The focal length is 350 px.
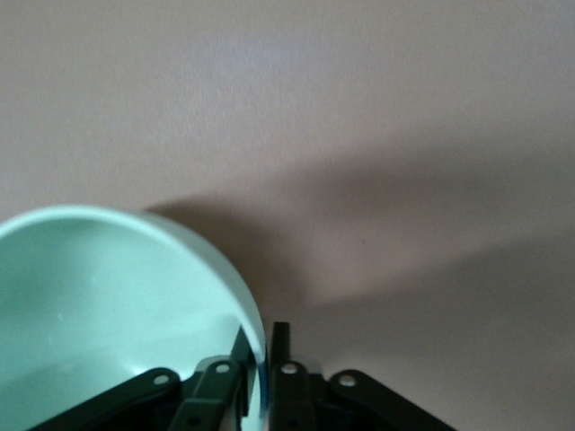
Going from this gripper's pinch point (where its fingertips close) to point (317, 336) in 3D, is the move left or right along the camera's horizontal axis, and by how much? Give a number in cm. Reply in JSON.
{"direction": "right", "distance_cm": 2.5}

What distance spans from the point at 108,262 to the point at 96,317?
3.3 cm

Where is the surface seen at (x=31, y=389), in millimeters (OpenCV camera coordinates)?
(-126, 85, 169)

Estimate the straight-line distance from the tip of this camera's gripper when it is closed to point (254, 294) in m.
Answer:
0.028

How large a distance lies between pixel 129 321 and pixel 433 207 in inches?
6.50

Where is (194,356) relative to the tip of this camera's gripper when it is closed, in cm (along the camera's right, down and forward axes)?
(-3.9, 1.4, 1.7)

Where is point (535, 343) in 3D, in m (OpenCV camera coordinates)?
(0.119, 0.061, 0.166)

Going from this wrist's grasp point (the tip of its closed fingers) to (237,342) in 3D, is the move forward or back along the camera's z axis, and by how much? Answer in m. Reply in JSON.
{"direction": "back", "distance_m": 0.025}

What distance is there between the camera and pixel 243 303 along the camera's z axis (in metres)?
0.153

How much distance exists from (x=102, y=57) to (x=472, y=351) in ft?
0.770

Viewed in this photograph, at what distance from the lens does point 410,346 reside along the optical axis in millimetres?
176

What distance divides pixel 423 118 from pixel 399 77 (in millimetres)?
21

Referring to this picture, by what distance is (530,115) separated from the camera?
0.147m

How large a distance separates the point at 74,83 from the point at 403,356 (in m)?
0.219

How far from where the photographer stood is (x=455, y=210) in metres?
0.160

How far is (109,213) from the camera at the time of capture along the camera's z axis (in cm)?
14.7

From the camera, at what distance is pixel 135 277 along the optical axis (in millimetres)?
178

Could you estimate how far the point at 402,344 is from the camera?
176 mm

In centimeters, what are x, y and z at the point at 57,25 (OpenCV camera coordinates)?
(-11.5, -9.5, 17.1)

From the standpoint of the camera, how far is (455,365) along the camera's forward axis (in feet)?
0.572

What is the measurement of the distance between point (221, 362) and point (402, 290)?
0.312 ft

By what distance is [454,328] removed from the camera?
0.171 metres

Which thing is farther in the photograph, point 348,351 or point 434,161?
point 348,351
